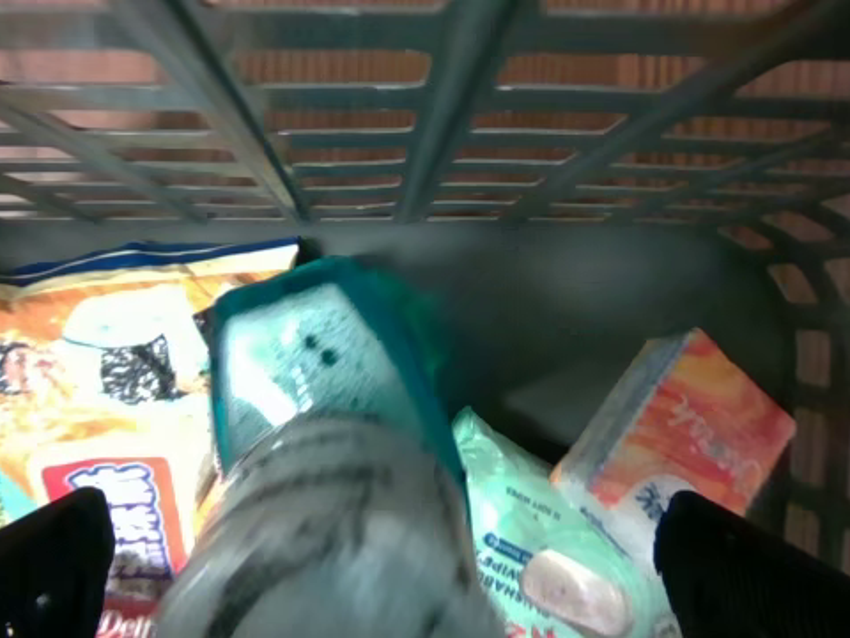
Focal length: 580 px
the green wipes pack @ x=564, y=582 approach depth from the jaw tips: 7 cm
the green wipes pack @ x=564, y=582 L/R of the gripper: Right
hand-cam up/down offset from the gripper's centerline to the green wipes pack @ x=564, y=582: 10 cm down
